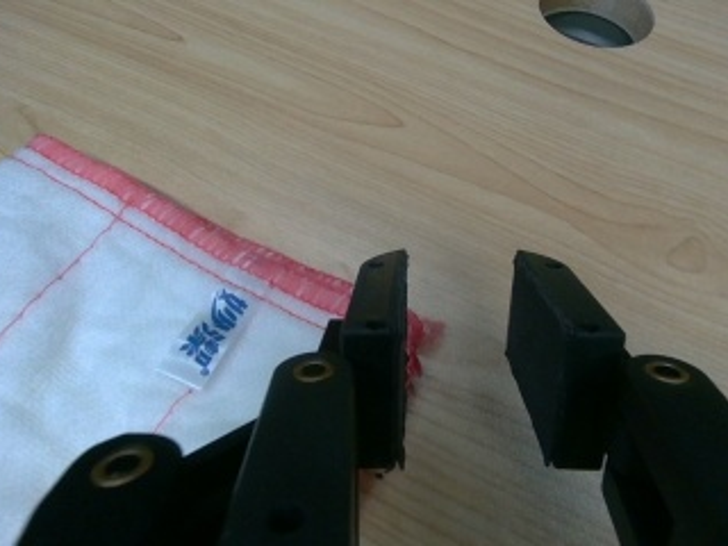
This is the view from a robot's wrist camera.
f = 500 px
Check whether the distance from the camera to the point at column 469, row 287 exceeds 8 centimetres. Write 1 for yes and 0 for no.
1

In three-dimensional space, how far apart are the point at column 71, row 294 and the point at column 469, row 287 in centimeters? Reply in plain English.
approx 11.5 centimetres

What is the distance between the camera and the point at column 192, row 105 in centimeters? Reply in plain English.
About 18.4 centimetres.

Would you say the point at column 635, row 417 or the point at column 346, row 189 is farther from the camera? Reply in plain English.
The more distant is the point at column 346, row 189.

